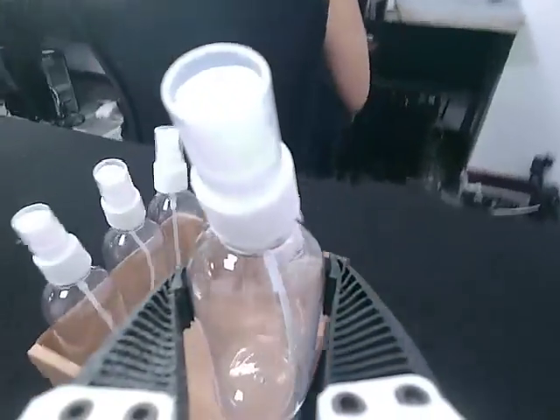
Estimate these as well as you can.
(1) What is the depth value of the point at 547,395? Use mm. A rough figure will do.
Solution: 274
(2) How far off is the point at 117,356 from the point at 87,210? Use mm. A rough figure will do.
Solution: 386
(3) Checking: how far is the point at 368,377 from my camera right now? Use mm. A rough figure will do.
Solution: 84
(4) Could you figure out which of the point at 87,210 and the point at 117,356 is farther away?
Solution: point at 87,210
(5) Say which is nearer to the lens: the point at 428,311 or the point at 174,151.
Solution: point at 174,151
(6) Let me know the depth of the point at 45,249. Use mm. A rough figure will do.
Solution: 208
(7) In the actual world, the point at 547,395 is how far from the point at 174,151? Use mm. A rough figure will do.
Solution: 309
